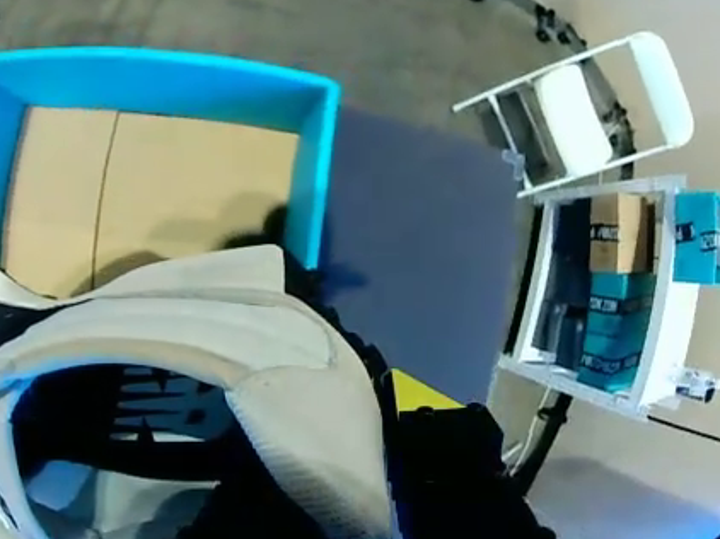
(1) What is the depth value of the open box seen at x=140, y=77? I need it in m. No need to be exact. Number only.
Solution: 0.2
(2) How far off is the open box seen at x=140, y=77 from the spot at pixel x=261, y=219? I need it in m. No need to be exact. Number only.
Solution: 0.2
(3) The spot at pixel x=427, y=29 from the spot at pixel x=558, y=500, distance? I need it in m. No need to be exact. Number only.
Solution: 2.3
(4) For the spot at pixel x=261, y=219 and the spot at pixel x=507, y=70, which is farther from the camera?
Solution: spot at pixel x=507, y=70
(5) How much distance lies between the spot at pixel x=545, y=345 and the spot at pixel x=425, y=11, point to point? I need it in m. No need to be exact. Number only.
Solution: 1.5
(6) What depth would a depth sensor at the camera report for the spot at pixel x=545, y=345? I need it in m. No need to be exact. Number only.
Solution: 1.3
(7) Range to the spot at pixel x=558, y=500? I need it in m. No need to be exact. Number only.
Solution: 1.3
